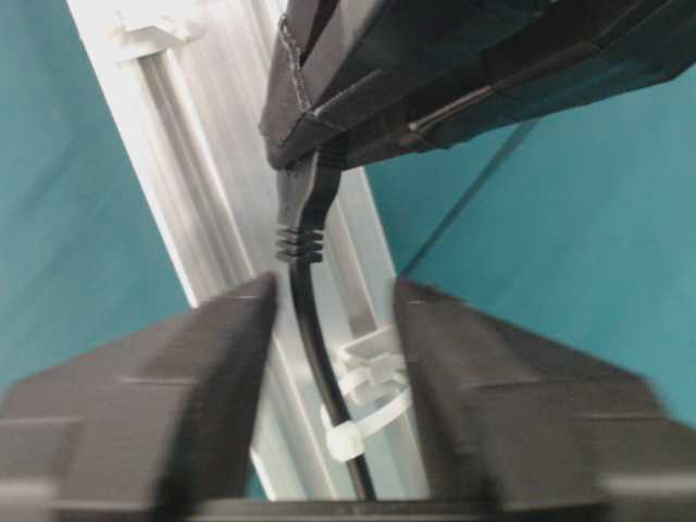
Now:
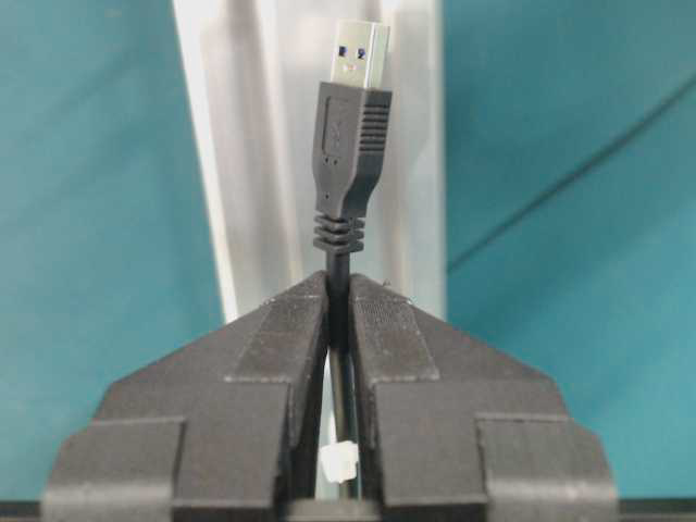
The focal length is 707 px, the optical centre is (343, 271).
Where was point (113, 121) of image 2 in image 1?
[71, 205]
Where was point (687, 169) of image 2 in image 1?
[601, 128]
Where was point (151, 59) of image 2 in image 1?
[92, 144]
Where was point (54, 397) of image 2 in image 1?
hidden
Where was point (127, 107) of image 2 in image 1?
[81, 190]
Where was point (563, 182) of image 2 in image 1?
[491, 166]
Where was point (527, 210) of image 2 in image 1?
[465, 199]
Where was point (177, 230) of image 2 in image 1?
[150, 290]
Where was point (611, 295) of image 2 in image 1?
[568, 260]
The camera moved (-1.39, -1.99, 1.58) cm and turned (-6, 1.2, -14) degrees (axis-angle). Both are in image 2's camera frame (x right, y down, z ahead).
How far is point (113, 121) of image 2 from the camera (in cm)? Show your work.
In image 1: (71, 205)
Lens distortion: small
Without the rotation = (71, 205) rotated by (6, -1.2, 14) degrees = (82, 61)
Shift in y = 61 − 121 = -60 px
Pixels from centre = 61 − 271 = -210 px
Depth = (focal length × move down − pixels from centre × move ahead) ÷ shift = (707 × (-1.99) − (-210) × 1.58) ÷ (-60) = (-1406.93 − (-331.8)) ÷ (-60) = -1075.13 ÷ (-60) = 17.9 cm
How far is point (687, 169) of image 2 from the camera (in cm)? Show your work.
In image 1: (601, 128)
Lens distortion: small
Without the rotation = (601, 128) rotated by (6, -1.2, 14) degrees = (626, 118)
Shift in x = 626 − 687 = -61 px
Pixels from centre = 626 − 343 = 283 px
Depth = (focal length × move right − pixels from centre × move ahead) ÷ shift = (707 × (-1.39) − 283 × 1.58) ÷ (-61) = (-982.73 − 447.14) ÷ (-61) = -1429.87 ÷ (-61) = 23.4 cm
